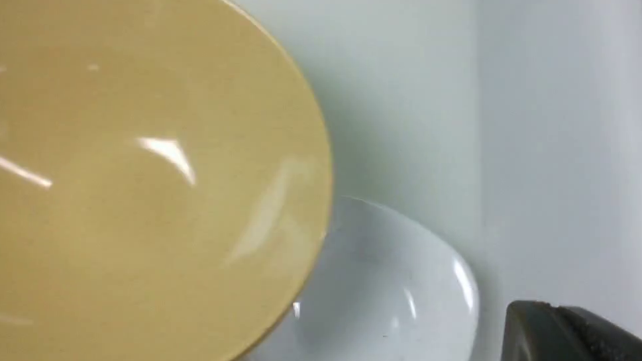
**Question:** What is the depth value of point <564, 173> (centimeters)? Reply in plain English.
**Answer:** The depth of point <564, 173> is 31.5 cm.

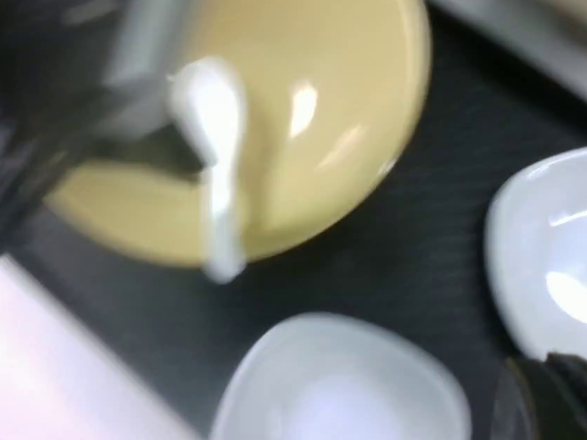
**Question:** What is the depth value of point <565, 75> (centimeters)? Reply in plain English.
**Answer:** The depth of point <565, 75> is 37.2 cm.

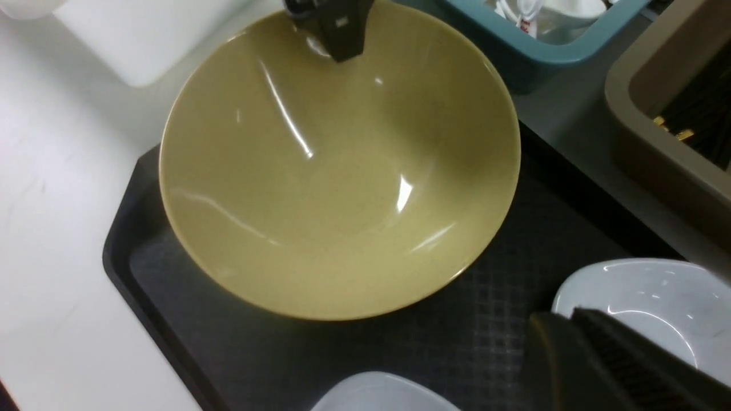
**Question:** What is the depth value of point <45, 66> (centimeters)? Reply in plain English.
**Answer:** The depth of point <45, 66> is 45.4 cm.

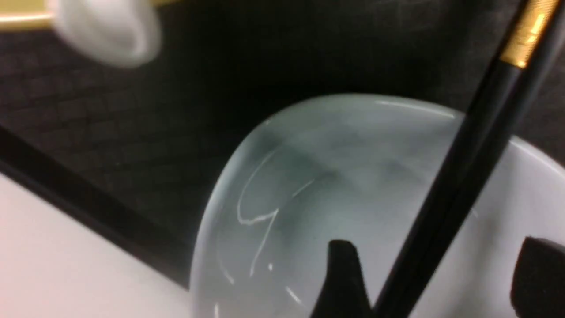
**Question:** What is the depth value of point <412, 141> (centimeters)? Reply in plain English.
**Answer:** The depth of point <412, 141> is 13.8 cm.

